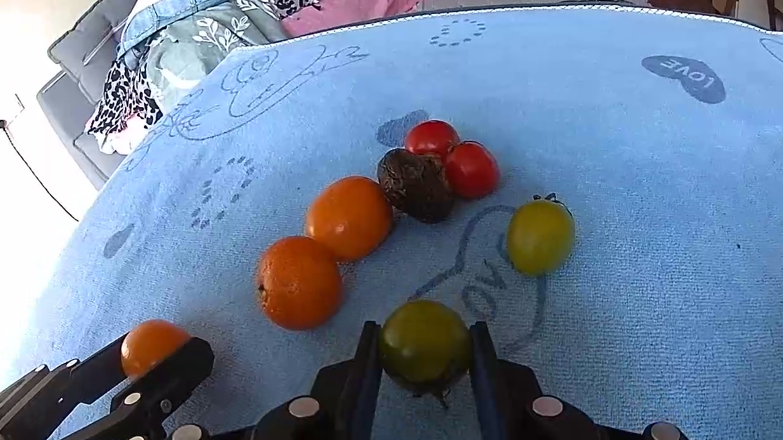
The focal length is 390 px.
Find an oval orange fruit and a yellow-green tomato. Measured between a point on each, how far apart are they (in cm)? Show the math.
Oval orange fruit: pixel (297, 277), depth: about 14.4 cm
Yellow-green tomato: pixel (540, 229), depth: about 14.5 cm
Gap in the image plane: about 9.5 cm
Depth gap = 14.5 - 14.4 = 0.1 cm
Total distance = sqrt(gap in the image plane^2 + depth gap^2) = sqrt(9.5^2 + 0.1^2) = 9.5 cm
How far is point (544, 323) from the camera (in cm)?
14.3
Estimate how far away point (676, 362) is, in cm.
11.8
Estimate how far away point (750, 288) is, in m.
0.12
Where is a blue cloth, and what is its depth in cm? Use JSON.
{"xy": [749, 197], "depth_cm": 14.9}
